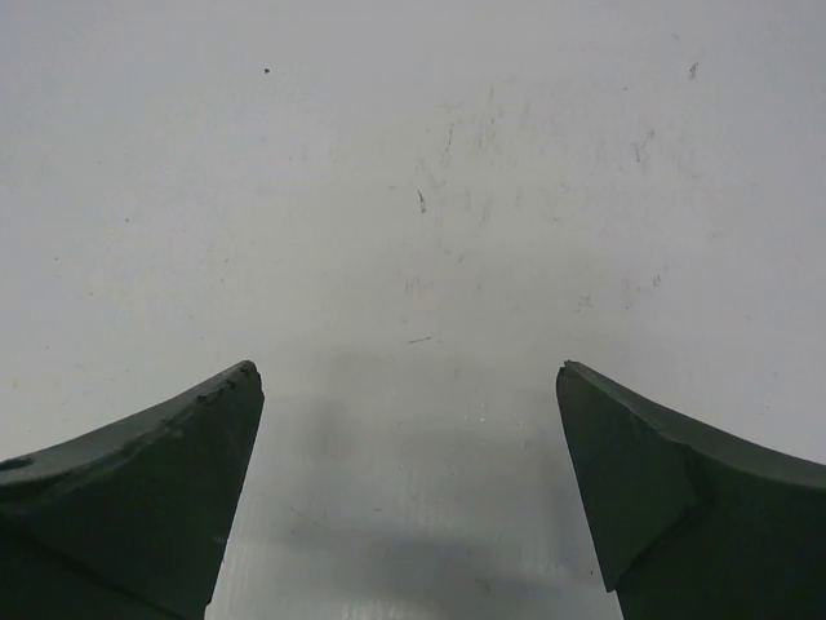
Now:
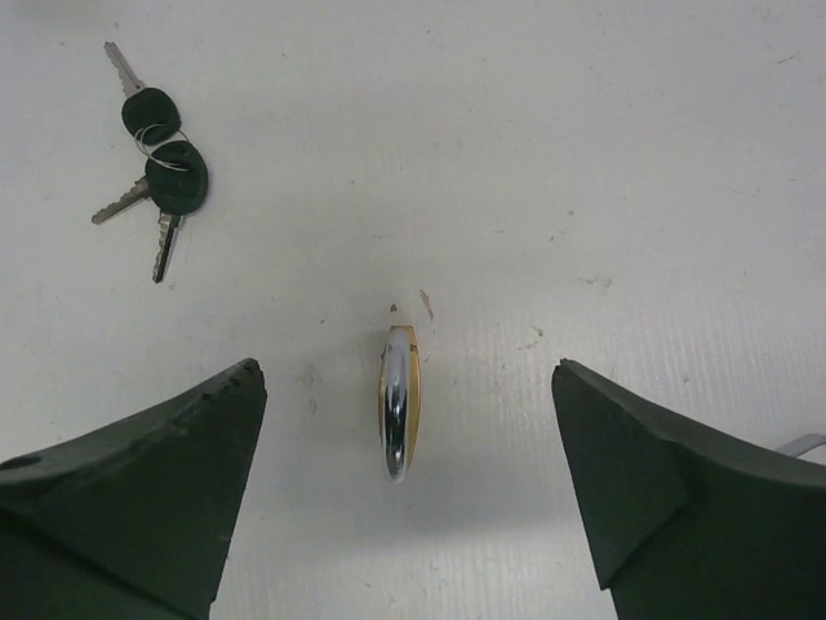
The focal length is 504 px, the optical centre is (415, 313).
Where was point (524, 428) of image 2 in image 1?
out of view
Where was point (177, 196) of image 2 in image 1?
out of view
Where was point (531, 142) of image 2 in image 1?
[92, 395]
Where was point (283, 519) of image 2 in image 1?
out of view
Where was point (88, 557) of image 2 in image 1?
on the gripper
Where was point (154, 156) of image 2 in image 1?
out of view
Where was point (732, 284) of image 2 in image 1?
out of view
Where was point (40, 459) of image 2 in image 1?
on the gripper
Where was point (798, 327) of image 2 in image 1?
out of view
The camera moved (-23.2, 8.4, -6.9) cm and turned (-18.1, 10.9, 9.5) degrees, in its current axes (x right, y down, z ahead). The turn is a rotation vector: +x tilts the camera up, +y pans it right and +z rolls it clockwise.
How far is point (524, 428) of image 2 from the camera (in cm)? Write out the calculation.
Same point in image 1: out of view, so can't triangulate
Estimated depth ≈ 23.9 cm
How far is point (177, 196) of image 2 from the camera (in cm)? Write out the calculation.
Same point in image 1: out of view, so can't triangulate
Estimated depth ≈ 24.1 cm
